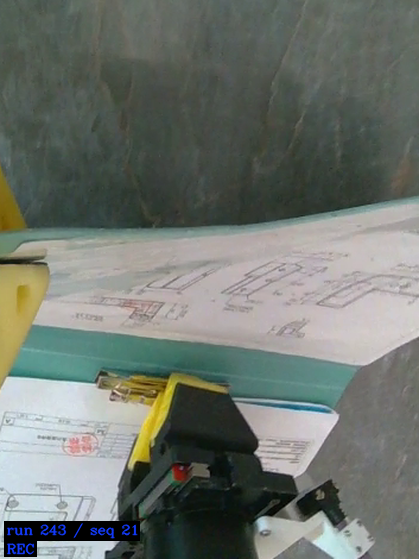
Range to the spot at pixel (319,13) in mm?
237 millimeters
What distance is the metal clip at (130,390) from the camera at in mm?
314 millimeters
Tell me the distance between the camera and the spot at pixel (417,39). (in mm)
261 millimeters
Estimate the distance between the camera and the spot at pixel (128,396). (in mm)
317 millimeters
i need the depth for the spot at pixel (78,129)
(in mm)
230 millimeters
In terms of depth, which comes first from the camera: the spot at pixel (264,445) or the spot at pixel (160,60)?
the spot at pixel (160,60)
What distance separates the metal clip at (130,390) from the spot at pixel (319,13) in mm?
251 millimeters
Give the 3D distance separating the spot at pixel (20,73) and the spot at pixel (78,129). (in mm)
36 millimeters
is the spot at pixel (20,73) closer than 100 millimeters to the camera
no
